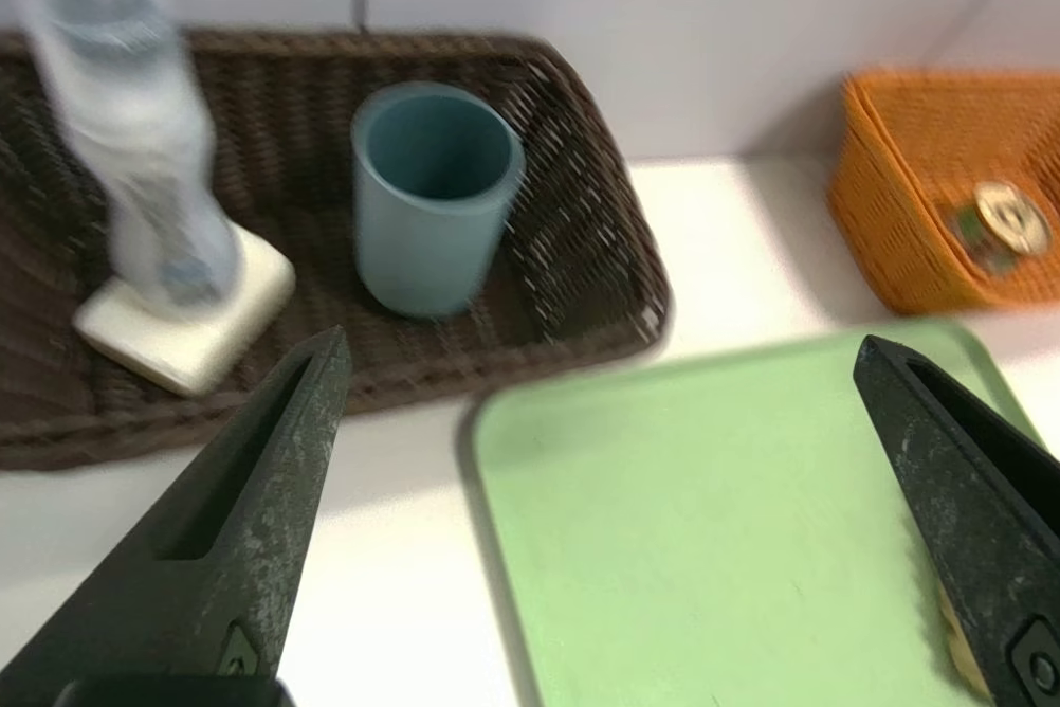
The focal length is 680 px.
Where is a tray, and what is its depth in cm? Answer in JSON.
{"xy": [720, 590], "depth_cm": 36.1}
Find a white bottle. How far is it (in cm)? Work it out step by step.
Location: (123, 92)
Edge pixels: (80, 159), (209, 116)
Size in pixels = sqrt((209 - 80)^2 + (159 - 116)^2) = 136 px
Physical size ≈ 4.5 cm
Depth = focal length * physical size / size in pixels = 680 * 4.5 / 136 = 22.5 cm
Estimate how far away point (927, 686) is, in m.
0.363
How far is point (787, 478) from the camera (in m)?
0.402
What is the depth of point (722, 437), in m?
0.404
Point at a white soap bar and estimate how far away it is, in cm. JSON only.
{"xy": [180, 354], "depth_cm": 30.7}
